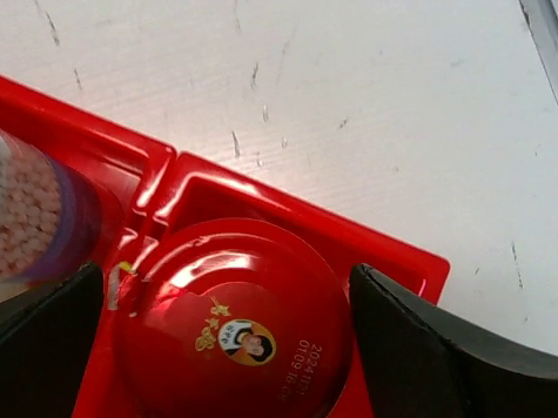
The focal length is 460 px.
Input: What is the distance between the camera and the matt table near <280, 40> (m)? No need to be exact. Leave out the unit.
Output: 0.28
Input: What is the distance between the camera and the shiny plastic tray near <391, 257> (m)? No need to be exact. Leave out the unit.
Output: 0.19
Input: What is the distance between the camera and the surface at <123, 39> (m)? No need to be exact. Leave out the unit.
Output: 0.28
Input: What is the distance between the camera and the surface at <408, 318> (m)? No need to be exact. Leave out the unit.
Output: 0.10
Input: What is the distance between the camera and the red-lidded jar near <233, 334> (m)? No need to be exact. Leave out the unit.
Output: 0.12
